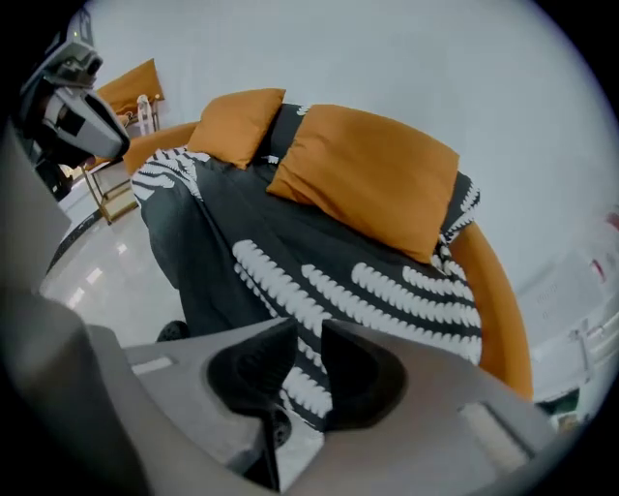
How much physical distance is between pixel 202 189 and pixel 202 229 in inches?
5.64

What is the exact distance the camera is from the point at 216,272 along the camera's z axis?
25.9cm

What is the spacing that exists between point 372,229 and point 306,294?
9.73 inches

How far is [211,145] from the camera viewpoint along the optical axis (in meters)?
0.530

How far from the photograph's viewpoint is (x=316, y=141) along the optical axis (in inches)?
15.50

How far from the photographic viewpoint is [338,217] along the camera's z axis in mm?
390

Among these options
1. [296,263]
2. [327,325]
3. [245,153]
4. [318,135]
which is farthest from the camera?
[245,153]

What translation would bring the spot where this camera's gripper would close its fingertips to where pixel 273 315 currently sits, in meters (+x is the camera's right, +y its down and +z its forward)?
(-0.051, 0.056, 0.112)

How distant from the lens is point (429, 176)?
1.029 feet

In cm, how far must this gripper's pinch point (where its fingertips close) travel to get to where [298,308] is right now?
12.2

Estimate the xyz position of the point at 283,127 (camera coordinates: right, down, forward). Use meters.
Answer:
(-0.115, -0.533, 0.539)

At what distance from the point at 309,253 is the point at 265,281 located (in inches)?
4.12

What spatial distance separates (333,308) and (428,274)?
0.899 feet

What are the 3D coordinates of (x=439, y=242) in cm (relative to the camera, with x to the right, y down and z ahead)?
(40.3, -1.5, 36.6)

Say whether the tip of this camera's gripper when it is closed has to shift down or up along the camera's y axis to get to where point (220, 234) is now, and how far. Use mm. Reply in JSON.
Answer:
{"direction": "up", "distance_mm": 80}

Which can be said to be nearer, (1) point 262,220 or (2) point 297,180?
(1) point 262,220

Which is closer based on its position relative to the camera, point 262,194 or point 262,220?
point 262,220

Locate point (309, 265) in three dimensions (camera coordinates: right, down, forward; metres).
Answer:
(-0.001, 0.035, 0.274)

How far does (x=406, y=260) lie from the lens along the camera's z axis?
13.41 inches

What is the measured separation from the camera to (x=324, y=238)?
1.069 feet

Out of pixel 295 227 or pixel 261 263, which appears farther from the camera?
pixel 295 227

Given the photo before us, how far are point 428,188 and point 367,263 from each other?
280 mm

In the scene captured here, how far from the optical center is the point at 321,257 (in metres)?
0.296

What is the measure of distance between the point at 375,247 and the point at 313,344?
0.272 meters

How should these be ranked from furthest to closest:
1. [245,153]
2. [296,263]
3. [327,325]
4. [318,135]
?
[245,153], [318,135], [296,263], [327,325]

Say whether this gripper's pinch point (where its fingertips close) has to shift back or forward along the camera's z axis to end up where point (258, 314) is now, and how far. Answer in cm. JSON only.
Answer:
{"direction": "forward", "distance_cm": 11.7}

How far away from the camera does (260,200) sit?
41.3 centimetres
